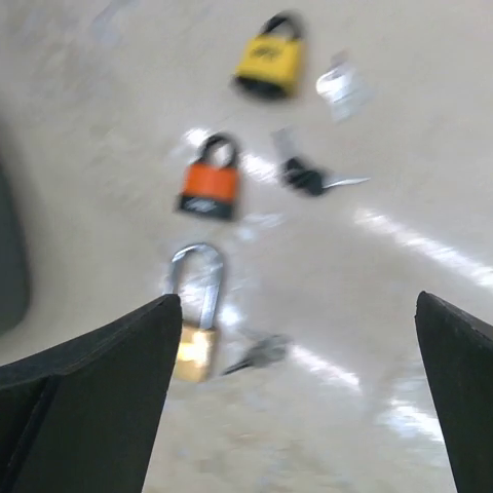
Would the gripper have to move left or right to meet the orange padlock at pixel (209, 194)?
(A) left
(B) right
(A)
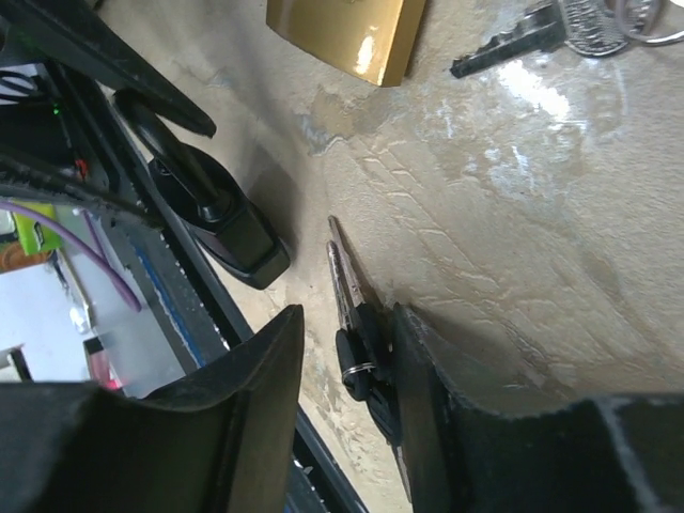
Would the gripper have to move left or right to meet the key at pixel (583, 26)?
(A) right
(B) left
(A)
